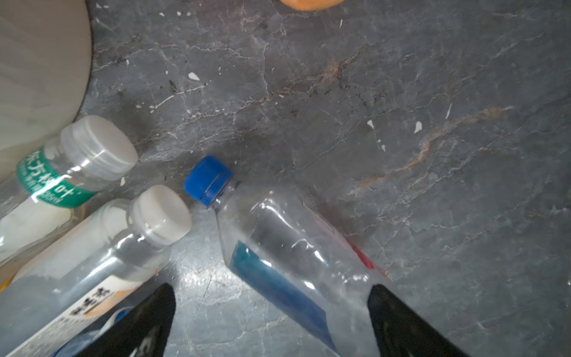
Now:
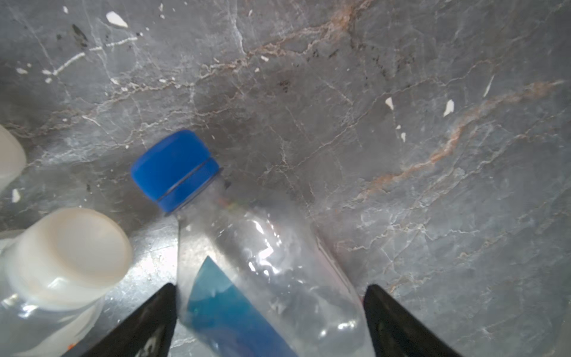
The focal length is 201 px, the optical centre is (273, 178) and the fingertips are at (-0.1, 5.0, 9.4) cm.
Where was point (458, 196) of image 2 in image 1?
[434, 195]
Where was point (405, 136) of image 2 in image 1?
[384, 147]
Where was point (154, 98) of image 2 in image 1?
[211, 121]
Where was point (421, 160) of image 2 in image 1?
[400, 166]
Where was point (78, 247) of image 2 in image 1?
[169, 206]
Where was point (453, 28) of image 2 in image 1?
[414, 73]
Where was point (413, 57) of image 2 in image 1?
[385, 92]
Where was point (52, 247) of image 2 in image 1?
[159, 202]
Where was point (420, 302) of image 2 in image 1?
[412, 289]
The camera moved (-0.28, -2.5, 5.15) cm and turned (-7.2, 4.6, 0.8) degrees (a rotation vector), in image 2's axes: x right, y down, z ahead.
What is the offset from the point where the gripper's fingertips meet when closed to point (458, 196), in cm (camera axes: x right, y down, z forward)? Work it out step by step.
In image 1: (434, 195)
Lens distortion: small
With the camera's turn undone = (434, 195) rotated by (7.2, -4.6, -0.8) degrees = (409, 167)
Parallax in x = 409 - 458 = -49 px
Pixels from centre = 409 - 273 = 136 px
Depth = (focal length * move right - pixels from centre * move ahead) / parallax = (201 * (-0.28) - 136 * 5.15) / (-49) = (-56.28 - 700.4) / (-49) = -756.68 / (-49) = 15.4 cm
Right of the camera = (x - centre x) * depth / focal length = (458 - 273) * 15.4 / 201 = 14.2 cm
Down from the camera = (y - centre y) * depth / focal length = (196 - 178) * 15.4 / 201 = 1.4 cm
From the fingertips = (right, down, depth) - fingertips = (14.2, 1.4, 15.4) - (-0.1, 5.0, 9.4) = (14.3, -3.6, 6.0) cm
Is that point where the fingertips would close? no
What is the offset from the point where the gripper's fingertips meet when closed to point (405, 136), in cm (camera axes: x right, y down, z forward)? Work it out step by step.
In image 1: (384, 147)
Lens distortion: small
With the camera's turn undone = (384, 147) rotated by (7.2, -4.6, -0.8) degrees = (366, 121)
Parallax in x = 366 - 405 = -39 px
Pixels from centre = 366 - 273 = 93 px
Depth = (focal length * move right - pixels from centre * move ahead) / parallax = (201 * (-0.28) - 93 * 5.15) / (-39) = (-56.28 - 478.95) / (-39) = -535.23 / (-39) = 13.7 cm
Right of the camera ≈ 9.1 cm
Down from the camera ≈ -2.7 cm
From the fingertips = (right, down, depth) - fingertips = (9.1, -2.7, 13.7) - (-0.1, 5.0, 9.4) = (9.2, -7.7, 4.3) cm
Is that point where the fingertips would close? no
